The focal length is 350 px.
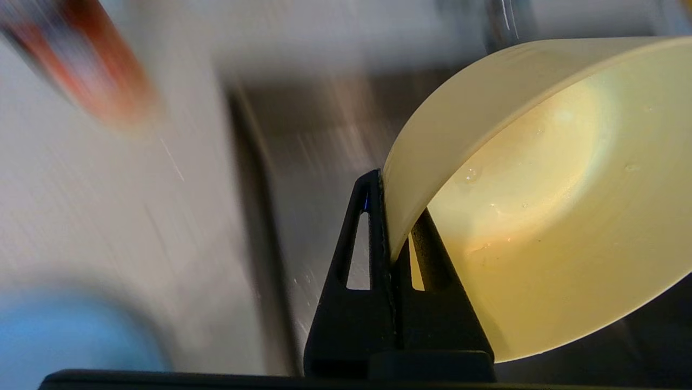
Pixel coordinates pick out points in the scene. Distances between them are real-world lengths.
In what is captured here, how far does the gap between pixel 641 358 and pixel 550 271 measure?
1.482 feet

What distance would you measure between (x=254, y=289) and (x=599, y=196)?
0.228m

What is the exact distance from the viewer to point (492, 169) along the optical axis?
0.159 metres

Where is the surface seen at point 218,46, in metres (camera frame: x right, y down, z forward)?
(-0.128, -0.149, 0.339)

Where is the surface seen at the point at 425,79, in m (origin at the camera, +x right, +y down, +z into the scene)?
(0.082, -0.131, 0.382)

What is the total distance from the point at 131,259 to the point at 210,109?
0.143 metres

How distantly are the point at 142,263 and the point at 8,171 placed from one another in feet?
0.461

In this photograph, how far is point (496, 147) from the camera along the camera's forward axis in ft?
0.501

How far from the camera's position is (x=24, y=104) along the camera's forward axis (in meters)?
0.306

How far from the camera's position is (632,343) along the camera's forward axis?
0.468 m

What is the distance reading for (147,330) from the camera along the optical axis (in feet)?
0.808

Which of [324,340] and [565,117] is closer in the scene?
[324,340]

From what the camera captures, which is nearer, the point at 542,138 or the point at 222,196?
the point at 542,138

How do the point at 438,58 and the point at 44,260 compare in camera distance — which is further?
the point at 438,58

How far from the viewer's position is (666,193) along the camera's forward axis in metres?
0.135

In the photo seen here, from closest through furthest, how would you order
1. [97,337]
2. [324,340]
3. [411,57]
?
[324,340] < [97,337] < [411,57]

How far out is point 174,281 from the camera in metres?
0.262

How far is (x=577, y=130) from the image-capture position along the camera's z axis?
14.5 cm

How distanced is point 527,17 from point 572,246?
0.388m

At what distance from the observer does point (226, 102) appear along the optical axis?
12.62 inches

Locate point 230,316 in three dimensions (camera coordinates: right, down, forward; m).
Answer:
(-0.089, 0.087, 0.259)

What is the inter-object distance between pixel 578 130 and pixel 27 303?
0.353 meters

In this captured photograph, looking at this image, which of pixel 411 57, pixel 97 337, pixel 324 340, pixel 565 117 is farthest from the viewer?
pixel 411 57
